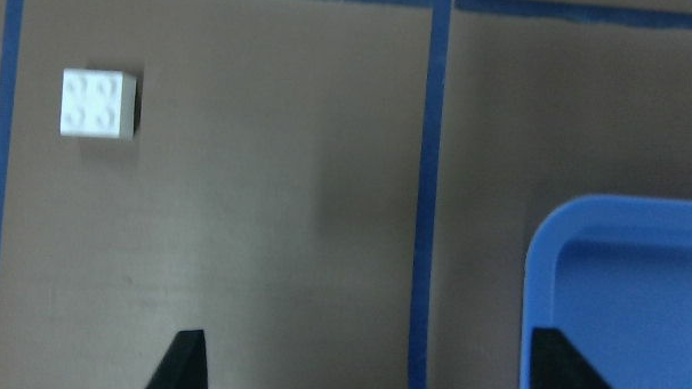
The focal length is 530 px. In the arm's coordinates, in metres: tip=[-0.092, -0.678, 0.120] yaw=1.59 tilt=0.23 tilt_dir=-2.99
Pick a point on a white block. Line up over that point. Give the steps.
White block: at (96, 108)
Going straight down, the gripper lands at: (363, 277)
Error right in the picture: about -0.144 m
Error up in the picture: about 0.095 m
Picture right, in the arm's axes = (cos(yaw), sin(yaw)) = (cos(1.59), sin(1.59)) = (-0.019, 1.000)
Picture up, in the arm's axes = (-sin(yaw), cos(yaw)) = (-1.000, -0.019)
Move = error right * picture right + error up * picture up = -0.144 * (-0.019, 1.000) + 0.095 * (-1.000, -0.019) = (-0.092, -0.146) m
Target = tip + move = (-0.092, -0.678) + (-0.092, -0.146) = (-0.184, -0.824) m
Length of the move = sqrt((-0.092)^2 + (-0.146)^2) = 0.173 m
Lined up to begin with (within 0.02 m)? 0.173 >= 0.02, so no
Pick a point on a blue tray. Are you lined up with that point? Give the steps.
Blue tray: at (609, 259)
Going straight down, the gripper lands at: (363, 277)
Error right in the picture: about 0.130 m
Error up in the picture: about 0.008 m
Picture right, in the arm's axes = (cos(yaw), sin(yaw)) = (cos(1.59), sin(1.59)) = (-0.019, 1.000)
Picture up, in the arm's axes = (-sin(yaw), cos(yaw)) = (-1.000, -0.019)
Move = error right * picture right + error up * picture up = 0.130 * (-0.019, 1.000) + 0.008 * (-1.000, -0.019) = (-0.010, 0.130) m
Target = tip + move = (-0.092, -0.678) + (-0.010, 0.130) = (-0.102, -0.548) m
Length of the move = sqrt((-0.010)^2 + 0.130^2) = 0.130 m
Lined up (within 0.02 m)? 0.130 >= 0.02, so no
